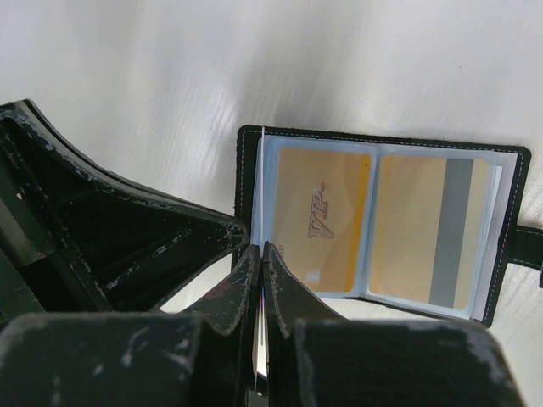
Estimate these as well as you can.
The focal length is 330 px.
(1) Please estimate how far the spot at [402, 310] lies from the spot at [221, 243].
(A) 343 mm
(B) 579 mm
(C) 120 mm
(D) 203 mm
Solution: C
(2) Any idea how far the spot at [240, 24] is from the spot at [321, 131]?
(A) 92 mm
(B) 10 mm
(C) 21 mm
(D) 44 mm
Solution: A
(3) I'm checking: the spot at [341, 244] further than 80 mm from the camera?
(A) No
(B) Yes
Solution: B
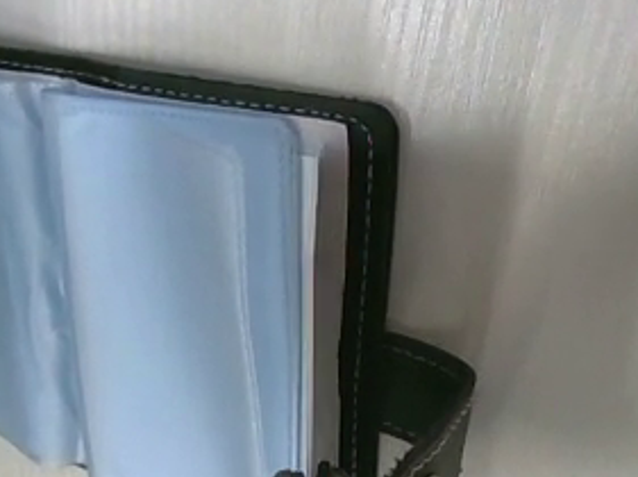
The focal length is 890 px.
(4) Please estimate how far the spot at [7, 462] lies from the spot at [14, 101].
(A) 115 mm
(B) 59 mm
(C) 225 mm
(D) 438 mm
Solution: A
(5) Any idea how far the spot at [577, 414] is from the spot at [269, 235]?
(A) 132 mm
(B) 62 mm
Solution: B
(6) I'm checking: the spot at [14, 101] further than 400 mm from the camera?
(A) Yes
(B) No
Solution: B
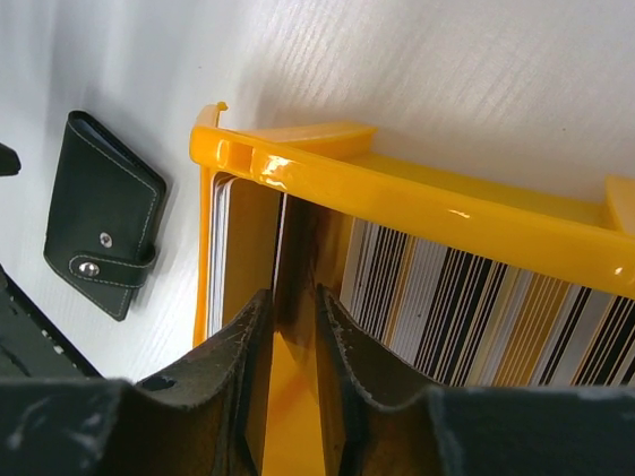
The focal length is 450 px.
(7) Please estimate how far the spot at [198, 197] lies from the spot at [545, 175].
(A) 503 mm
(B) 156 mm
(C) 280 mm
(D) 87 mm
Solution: B
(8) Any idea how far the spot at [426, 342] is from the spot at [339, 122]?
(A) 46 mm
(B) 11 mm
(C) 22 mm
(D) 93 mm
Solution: D
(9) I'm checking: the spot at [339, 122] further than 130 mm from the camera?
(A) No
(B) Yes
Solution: B
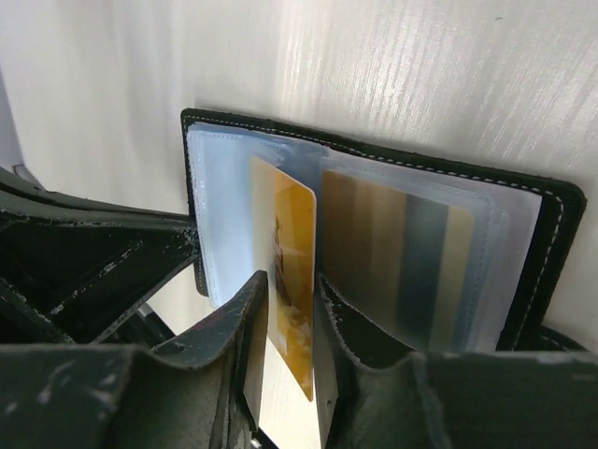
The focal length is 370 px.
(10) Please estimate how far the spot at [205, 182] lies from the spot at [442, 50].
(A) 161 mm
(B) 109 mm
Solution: B
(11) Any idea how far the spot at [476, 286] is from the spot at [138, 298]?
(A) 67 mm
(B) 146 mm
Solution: B
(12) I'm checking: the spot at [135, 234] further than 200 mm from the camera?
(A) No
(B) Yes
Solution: A
